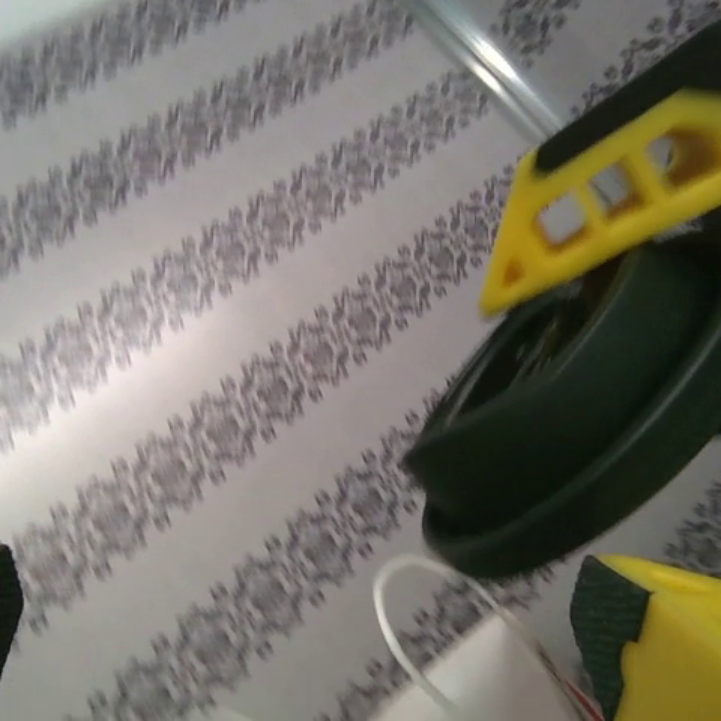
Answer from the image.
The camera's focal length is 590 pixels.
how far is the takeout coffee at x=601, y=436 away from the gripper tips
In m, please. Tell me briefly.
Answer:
About 0.053 metres from the takeout coffee at x=601, y=436.
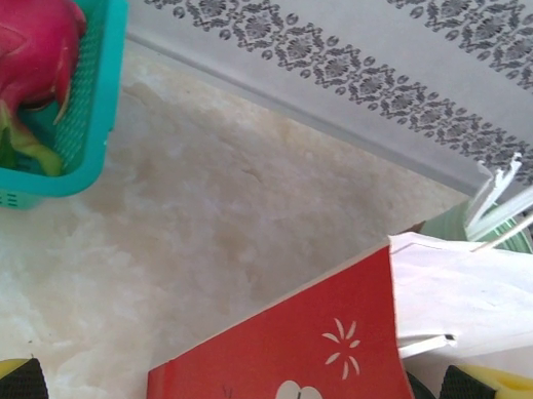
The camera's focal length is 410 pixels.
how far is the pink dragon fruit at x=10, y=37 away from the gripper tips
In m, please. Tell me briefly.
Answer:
About 0.314 metres from the pink dragon fruit at x=10, y=37.
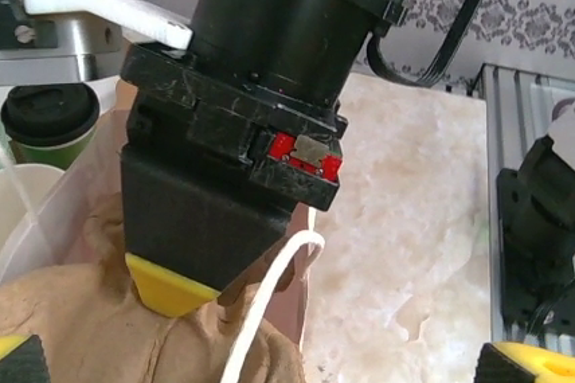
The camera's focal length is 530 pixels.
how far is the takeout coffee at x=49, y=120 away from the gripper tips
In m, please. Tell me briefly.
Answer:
About 0.424 metres from the takeout coffee at x=49, y=120.
